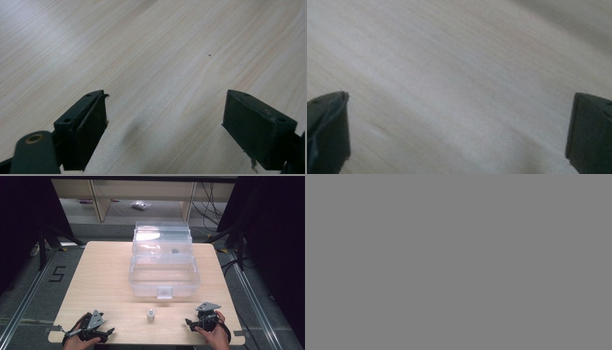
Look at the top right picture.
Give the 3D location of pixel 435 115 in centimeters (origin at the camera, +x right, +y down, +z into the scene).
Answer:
(-1.0, 1.2, 12.4)

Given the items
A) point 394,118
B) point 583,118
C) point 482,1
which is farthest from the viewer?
point 482,1

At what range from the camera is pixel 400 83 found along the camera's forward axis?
0.128m

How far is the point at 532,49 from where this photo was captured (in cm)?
14.0

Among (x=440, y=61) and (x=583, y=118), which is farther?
(x=440, y=61)

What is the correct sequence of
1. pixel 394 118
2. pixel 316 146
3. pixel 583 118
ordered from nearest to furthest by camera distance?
1. pixel 316 146
2. pixel 583 118
3. pixel 394 118

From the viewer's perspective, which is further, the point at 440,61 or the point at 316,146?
the point at 440,61

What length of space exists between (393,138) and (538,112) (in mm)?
60

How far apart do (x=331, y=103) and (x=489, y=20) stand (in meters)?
0.087

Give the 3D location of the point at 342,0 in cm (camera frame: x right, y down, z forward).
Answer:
(-5.6, -4.1, 14.1)

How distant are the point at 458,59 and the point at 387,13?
0.133 ft

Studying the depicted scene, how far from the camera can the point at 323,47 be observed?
13.1cm

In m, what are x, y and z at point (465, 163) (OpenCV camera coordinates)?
(0.002, 0.030, 0.119)

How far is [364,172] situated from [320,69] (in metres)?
0.049

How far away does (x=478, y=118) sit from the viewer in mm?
126

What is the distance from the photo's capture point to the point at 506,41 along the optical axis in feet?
0.460

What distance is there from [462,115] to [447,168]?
0.022m

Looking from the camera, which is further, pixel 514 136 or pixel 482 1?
pixel 482 1

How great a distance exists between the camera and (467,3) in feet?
0.479

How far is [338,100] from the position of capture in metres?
0.084

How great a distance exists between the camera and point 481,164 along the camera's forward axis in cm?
11.9

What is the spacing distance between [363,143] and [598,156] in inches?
3.22

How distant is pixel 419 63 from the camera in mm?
132
